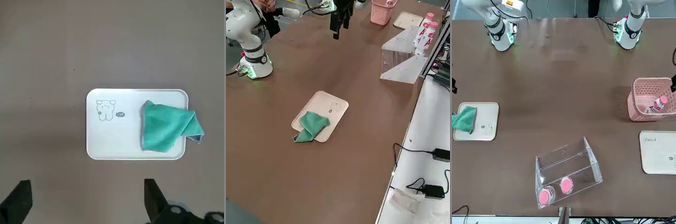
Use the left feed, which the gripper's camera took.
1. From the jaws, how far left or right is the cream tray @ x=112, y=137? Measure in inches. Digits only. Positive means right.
1.7
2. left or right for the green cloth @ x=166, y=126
right
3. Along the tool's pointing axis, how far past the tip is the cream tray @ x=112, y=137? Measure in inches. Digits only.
17.2
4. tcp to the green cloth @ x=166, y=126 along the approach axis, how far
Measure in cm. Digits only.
40.0
